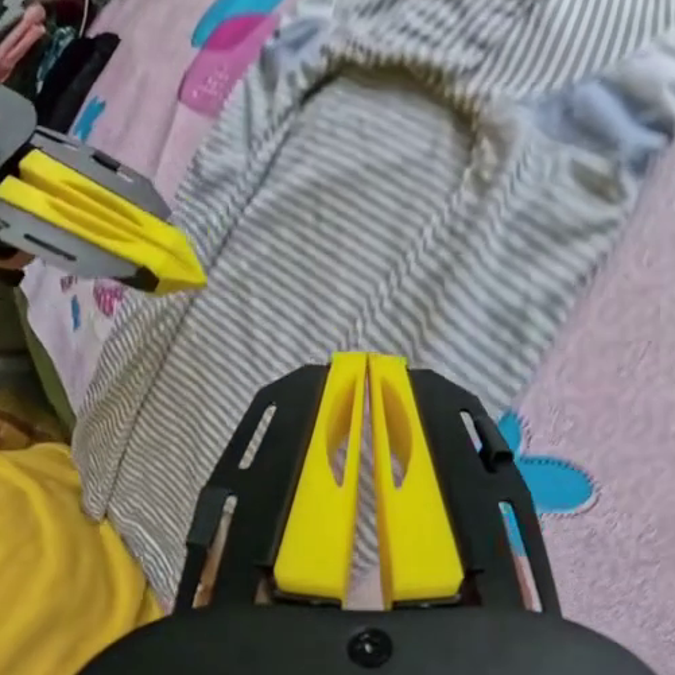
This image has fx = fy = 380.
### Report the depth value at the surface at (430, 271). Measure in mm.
About 202mm.

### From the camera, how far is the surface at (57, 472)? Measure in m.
Around 0.373m.

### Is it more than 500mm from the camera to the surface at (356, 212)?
nope

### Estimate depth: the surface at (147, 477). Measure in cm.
It's 30.1cm away.

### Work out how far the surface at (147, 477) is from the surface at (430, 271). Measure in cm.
I get 29.0cm.

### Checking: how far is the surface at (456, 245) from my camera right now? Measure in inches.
7.6in or so.

